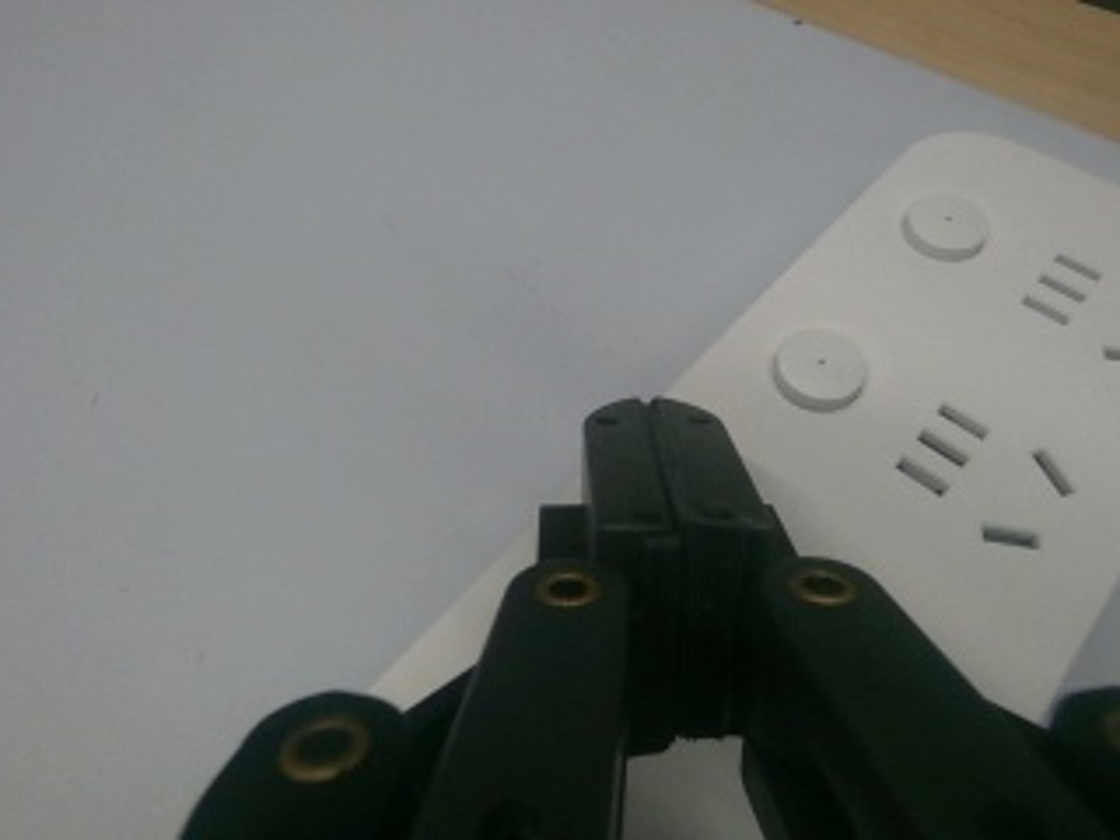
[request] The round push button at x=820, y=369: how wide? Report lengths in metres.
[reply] 0.014 metres
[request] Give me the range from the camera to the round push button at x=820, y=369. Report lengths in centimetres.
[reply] 12.3 centimetres
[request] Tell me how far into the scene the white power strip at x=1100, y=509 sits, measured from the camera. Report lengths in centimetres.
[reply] 11.1 centimetres
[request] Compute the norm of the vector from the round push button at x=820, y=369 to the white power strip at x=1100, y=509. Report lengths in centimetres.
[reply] 4.5 centimetres
